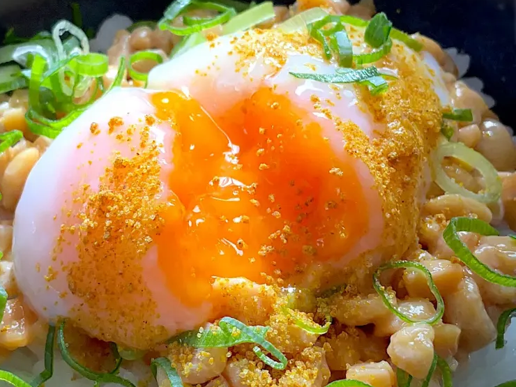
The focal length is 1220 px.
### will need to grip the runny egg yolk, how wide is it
0.031 m or so.

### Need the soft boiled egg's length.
Roughly 0.062 m at its longest.

